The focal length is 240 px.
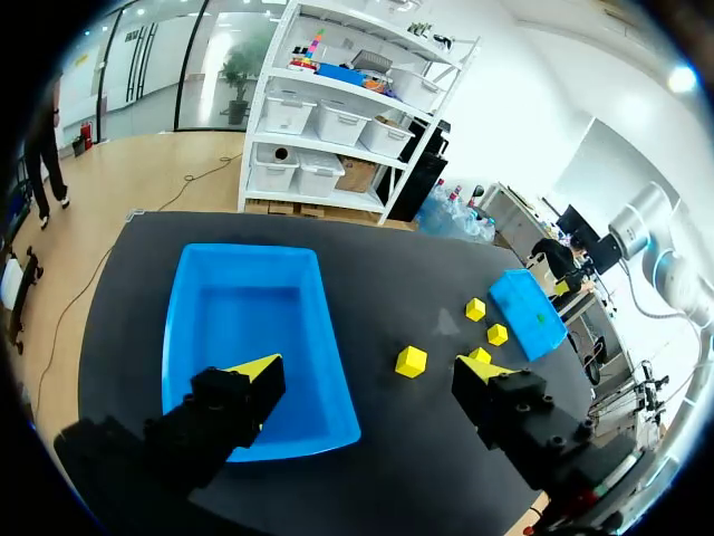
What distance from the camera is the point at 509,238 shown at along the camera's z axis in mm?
2749

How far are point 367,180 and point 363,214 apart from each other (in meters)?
0.298

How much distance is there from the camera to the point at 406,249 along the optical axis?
50.6 cm

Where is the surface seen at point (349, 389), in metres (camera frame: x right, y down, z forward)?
(-0.022, 0.141, 0.261)

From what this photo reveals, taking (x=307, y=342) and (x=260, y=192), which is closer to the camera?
(x=307, y=342)

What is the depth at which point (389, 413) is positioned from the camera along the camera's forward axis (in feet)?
0.840

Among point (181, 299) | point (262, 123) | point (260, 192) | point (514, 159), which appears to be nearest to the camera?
point (181, 299)

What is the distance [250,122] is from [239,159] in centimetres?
98.0

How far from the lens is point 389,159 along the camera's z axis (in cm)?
146.1

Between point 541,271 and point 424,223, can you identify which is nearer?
point 541,271

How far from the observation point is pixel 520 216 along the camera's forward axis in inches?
100.38

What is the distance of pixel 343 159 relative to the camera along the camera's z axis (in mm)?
1546

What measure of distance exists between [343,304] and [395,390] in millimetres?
145

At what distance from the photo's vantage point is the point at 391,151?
1.437 metres

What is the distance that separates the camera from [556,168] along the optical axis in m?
2.480

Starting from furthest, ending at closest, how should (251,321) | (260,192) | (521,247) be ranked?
(521,247) > (260,192) > (251,321)

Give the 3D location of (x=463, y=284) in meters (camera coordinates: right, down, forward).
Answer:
(0.221, 0.026, 0.512)

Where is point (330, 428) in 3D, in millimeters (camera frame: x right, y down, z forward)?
(-40, 168, 212)

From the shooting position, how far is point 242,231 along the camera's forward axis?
354 millimetres

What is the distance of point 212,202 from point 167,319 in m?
1.539

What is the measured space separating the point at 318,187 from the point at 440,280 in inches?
49.74

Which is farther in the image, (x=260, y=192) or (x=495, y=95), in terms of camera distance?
(x=495, y=95)

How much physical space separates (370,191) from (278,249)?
68.60 inches
